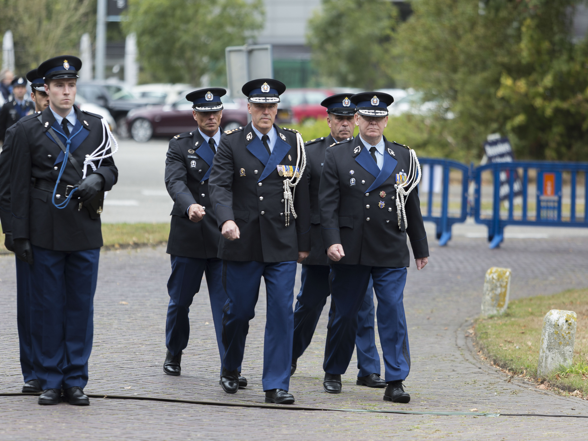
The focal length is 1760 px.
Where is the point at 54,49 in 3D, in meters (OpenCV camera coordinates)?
(-8.94, -6.41, 65.71)

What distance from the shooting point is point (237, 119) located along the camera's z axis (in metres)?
56.7

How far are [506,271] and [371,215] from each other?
6.29 m

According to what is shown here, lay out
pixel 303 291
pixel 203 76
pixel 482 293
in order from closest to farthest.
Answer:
pixel 303 291 → pixel 482 293 → pixel 203 76

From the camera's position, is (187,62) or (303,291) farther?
(187,62)

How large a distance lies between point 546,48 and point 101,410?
32487 millimetres

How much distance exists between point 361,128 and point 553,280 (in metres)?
10.3

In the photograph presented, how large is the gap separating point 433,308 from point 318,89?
159 feet

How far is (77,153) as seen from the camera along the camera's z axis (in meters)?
10.8

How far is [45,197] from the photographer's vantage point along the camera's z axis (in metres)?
10.6

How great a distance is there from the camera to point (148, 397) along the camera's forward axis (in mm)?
10981

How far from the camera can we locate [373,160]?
11846 mm

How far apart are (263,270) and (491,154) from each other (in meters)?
23.7

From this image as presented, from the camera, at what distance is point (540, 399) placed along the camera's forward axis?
12.0m

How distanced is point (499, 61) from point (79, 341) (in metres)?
32.5

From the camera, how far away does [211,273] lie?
500 inches

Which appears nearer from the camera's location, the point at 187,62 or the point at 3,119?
the point at 3,119

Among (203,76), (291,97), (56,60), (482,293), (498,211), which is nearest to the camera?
(56,60)

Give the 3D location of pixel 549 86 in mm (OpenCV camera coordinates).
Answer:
(5963, -3132, 41056)

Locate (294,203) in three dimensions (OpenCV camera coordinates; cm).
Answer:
(0, -11, 1160)

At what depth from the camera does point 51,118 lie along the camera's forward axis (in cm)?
1071

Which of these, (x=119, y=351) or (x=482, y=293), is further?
(x=482, y=293)

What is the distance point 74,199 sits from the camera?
10682mm
